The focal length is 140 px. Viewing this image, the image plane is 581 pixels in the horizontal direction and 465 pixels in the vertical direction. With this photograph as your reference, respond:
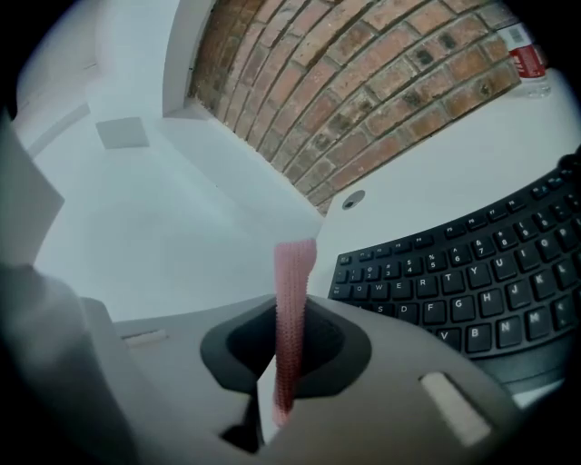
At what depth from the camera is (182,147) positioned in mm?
336

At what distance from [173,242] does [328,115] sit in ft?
1.750

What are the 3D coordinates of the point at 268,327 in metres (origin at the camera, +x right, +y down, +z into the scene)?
(-0.014, 0.064, 0.078)

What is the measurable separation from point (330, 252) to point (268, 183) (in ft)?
1.076

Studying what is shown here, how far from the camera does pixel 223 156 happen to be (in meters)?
0.401

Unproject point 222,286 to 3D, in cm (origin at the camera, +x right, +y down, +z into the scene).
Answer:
(-19.2, 16.2, 35.0)

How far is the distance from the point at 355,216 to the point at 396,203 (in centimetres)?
8.7

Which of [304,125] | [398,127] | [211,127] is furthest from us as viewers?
[211,127]

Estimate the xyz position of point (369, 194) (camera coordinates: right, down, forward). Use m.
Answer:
(0.175, -0.077, 0.275)

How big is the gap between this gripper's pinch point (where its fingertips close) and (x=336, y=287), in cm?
7.2

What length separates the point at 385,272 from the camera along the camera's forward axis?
108mm

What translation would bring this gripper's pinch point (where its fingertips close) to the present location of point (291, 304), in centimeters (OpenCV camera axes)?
(0.8, -0.4, -2.3)

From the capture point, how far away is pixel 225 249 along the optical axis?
35.9cm

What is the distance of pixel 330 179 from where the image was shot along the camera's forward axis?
0.406m

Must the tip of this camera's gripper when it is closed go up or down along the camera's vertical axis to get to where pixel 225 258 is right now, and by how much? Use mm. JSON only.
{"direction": "down", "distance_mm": 27}

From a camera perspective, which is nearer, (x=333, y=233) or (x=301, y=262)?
(x=301, y=262)

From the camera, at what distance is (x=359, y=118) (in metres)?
0.250

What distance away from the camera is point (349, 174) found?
1.202ft

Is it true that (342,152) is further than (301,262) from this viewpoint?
Yes

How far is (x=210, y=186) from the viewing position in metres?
0.364

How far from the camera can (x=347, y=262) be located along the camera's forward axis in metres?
0.156

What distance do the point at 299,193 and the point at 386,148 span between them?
31.8 cm

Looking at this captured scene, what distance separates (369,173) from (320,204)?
20.7cm

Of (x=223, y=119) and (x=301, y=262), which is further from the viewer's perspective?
(x=223, y=119)

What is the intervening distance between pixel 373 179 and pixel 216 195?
0.431m

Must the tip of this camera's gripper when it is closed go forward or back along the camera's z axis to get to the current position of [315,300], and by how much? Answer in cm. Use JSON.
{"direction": "back", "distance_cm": 1.8}

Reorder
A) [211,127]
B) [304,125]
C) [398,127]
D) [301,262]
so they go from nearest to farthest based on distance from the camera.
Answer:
[301,262]
[398,127]
[304,125]
[211,127]
